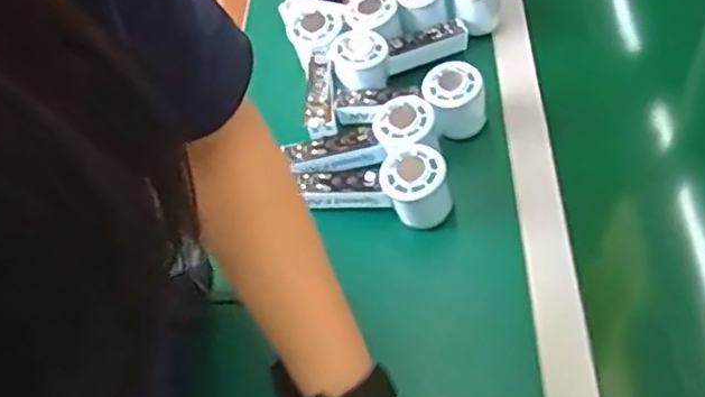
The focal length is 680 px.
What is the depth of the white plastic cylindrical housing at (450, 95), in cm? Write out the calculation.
Endpoints: (455, 60), (455, 140)
Real span ≈ 7.8 cm
Span in the image = 140 − 60 = 80 px
Depth = focal length × real span ÷ span in the image = 680 × 7.8 ÷ 80 = 66.3 cm
